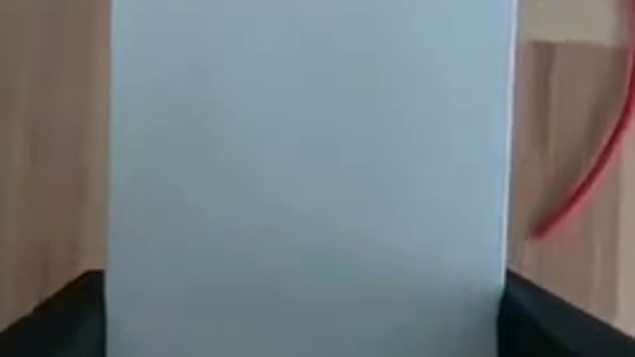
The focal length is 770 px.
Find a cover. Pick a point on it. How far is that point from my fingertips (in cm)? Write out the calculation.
Where the fingertips would meet: pixel (298, 308), depth ≈ 10.9 cm
Cover: pixel (322, 55), depth ≈ 8.7 cm
Forward = object depth - fingertip depth = 8.7 - 10.9 = -2.2 cm
Right of the fingertips ≈ 0.1 cm
Down from the fingertips ≈ -3.2 cm
Total distance = √(forward² + right² + down²) = √((-2.2)² + 0.1² + (-3.2)²) = 3.9 cm
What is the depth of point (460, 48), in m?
0.09
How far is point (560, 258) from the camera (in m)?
0.14
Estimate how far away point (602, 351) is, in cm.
7.9
